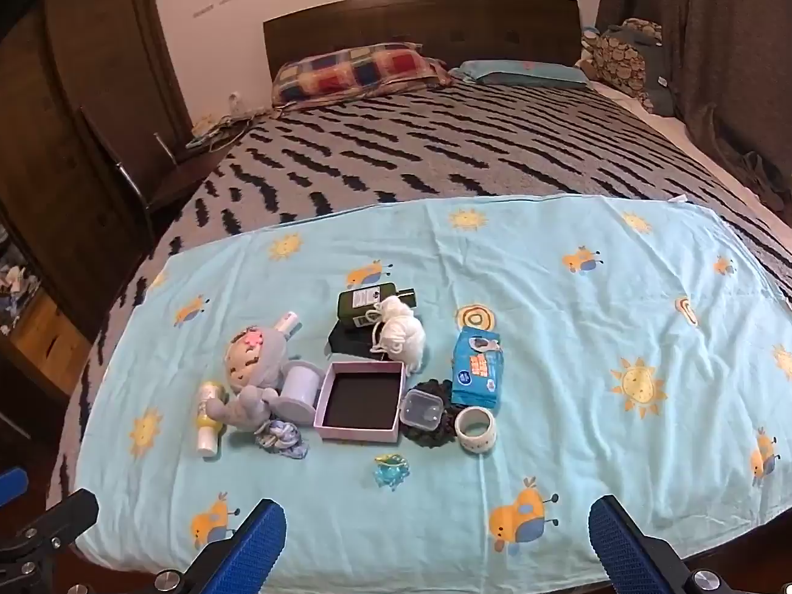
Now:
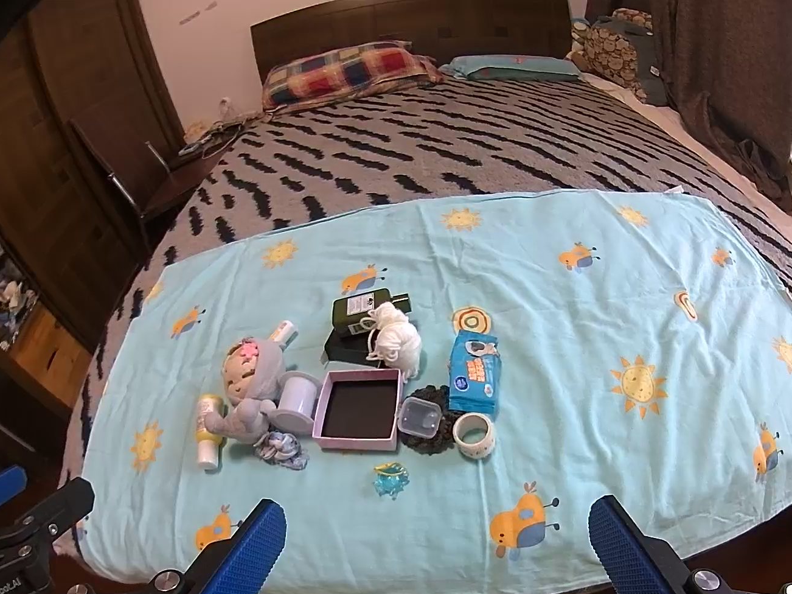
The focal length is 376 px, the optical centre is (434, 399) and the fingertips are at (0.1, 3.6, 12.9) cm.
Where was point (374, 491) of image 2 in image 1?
[374, 481]
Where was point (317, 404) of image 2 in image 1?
[319, 394]
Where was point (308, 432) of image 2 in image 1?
[310, 421]
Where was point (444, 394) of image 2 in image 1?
[447, 388]
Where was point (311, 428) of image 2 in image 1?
[312, 417]
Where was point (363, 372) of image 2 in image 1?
[366, 364]
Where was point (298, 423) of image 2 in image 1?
[300, 412]
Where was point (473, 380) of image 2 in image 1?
[476, 375]
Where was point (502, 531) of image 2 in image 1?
[501, 524]
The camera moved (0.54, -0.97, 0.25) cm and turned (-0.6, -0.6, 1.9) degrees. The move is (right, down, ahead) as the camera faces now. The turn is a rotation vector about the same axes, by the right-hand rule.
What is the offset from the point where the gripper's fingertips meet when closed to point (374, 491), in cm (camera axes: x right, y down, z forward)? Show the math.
In image 1: (374, 481)
Lens distortion: small
Corrected for the turn = (374, 481) rotated by (0.6, 0.6, -1.9) degrees = (381, 479)
Shift in y = 479 - 491 = -12 px
Pixels from centre = 479 - 399 = 80 px
Depth = (focal length * move down - pixels from centre * move ahead) / shift = (376 * (-0.97) - 80 * 0.25) / (-12) = (-364.72 - 20) / (-12) = -384.72 / (-12) = 32.1 cm
Right of the camera ~ -5.3 cm
Down from the camera ~ 8.1 cm
From the fingertips = (right, down, depth) - fingertips = (-5.3, 8.1, 32.1) - (0.1, 3.6, 12.9) = (-5.4, 4.5, 19.2) cm
Between the fingers? no
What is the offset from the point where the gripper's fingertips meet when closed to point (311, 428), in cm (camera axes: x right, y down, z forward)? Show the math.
In image 1: (312, 417)
Lens distortion: small
Corrected for the turn = (312, 417) rotated by (0.6, 0.6, -1.9) degrees = (317, 417)
Shift in y = 417 - 428 = -11 px
Pixels from centre = 417 - 399 = 18 px
Depth = (focal length * move down - pixels from centre * move ahead) / shift = (376 * (-0.97) - 18 * 0.25) / (-11) = (-364.72 - 4.5) / (-11) = -369.22 / (-11) = 33.6 cm
Right of the camera ~ -11.5 cm
Down from the camera ~ 2.7 cm
From the fingertips = (right, down, depth) - fingertips = (-11.5, 2.7, 33.6) - (0.1, 3.6, 12.9) = (-11.6, -0.9, 20.7) cm
Between the fingers? no
